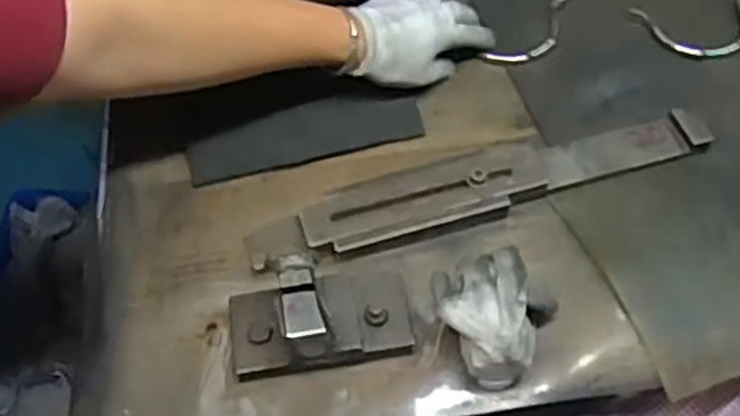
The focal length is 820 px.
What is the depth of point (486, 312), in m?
0.565
